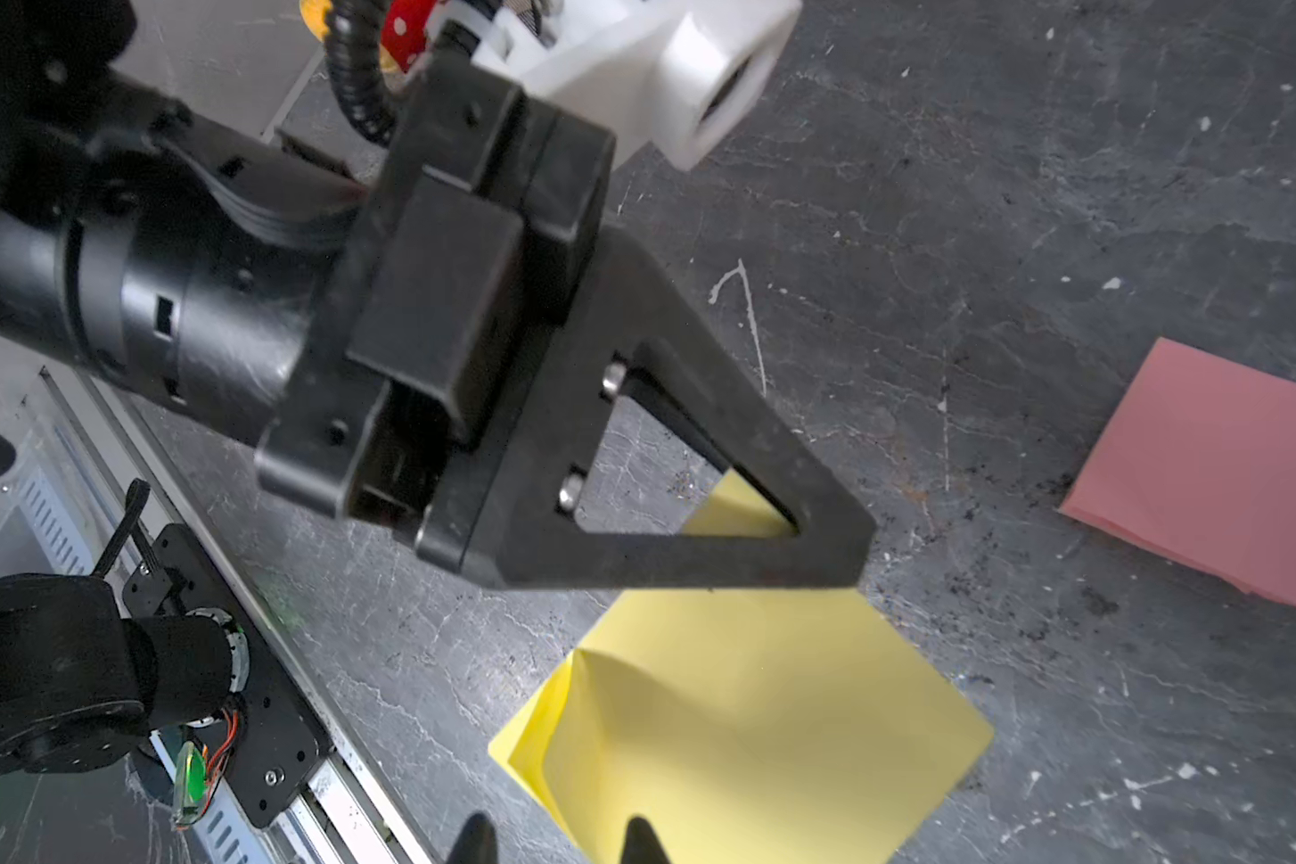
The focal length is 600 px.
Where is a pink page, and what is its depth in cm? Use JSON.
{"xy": [1233, 464], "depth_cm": 23.1}
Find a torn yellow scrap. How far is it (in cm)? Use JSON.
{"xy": [746, 716], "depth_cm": 12.7}
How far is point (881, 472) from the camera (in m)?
0.278
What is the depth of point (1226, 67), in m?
0.250
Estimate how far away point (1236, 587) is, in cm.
22.9
